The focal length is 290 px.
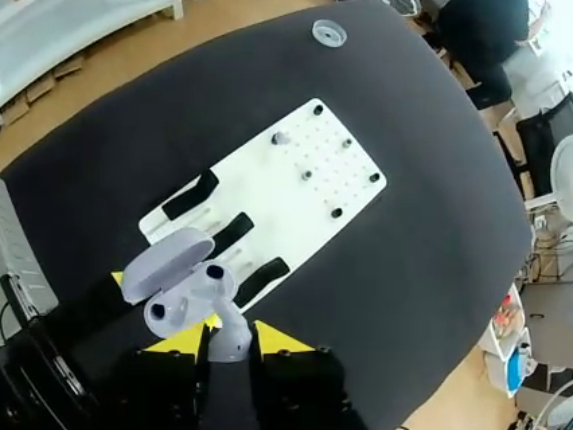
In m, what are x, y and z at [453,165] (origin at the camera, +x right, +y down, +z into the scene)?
(0.304, -0.088, 0.443)

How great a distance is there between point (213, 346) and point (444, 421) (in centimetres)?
133.4

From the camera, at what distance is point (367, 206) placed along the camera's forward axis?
379mm

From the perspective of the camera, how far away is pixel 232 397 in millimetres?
290

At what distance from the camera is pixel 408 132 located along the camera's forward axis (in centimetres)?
42.6

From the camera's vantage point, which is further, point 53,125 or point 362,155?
point 53,125

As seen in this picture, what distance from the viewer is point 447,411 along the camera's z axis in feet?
2.844

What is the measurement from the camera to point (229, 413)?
0.285 m

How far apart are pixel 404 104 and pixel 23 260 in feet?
1.987

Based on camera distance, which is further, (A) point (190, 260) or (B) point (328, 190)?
(B) point (328, 190)

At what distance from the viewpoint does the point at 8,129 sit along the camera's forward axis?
0.865m

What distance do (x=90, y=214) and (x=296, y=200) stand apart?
0.257 m

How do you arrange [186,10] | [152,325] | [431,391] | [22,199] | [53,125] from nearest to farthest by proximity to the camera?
1. [152,325]
2. [22,199]
3. [431,391]
4. [53,125]
5. [186,10]

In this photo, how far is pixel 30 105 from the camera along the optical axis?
2.998 feet

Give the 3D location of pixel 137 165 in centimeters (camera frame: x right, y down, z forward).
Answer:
(-18.2, -6.3, 31.5)

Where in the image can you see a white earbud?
[226,328]

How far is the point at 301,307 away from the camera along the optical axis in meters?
0.332

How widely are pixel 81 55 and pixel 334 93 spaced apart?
4.512ft
